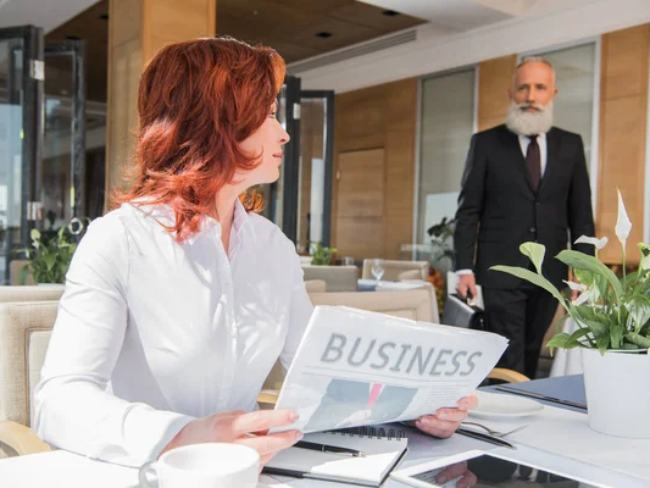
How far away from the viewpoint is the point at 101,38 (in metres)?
8.04

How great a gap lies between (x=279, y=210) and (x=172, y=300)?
538 cm

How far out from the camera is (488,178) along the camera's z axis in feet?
9.14

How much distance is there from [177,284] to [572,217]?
2.15 meters

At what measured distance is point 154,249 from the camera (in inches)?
40.2

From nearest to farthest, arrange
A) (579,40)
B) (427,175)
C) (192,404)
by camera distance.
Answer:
(192,404), (579,40), (427,175)

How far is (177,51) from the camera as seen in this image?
1096 millimetres

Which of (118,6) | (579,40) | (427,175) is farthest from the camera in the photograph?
(427,175)

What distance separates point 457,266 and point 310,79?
6.39 meters

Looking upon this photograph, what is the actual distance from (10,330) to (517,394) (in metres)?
0.99

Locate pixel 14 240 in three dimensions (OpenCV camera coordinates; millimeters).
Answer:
(-2544, -25, 5582)

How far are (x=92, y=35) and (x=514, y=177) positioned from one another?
6.63 meters

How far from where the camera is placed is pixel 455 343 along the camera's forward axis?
2.76 feet

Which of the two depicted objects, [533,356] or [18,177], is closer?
[533,356]

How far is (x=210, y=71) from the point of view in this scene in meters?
1.08

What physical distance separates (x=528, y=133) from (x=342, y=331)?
88.5 inches

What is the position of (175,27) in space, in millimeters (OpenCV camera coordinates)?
(-1017, -1468, 4650)

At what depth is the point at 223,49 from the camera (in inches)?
43.4

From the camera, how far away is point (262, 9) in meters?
6.75

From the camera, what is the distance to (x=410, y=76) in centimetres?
757

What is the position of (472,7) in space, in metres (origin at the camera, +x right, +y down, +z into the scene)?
(1.31, -2.10, 6.16)

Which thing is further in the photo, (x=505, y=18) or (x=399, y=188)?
(x=399, y=188)
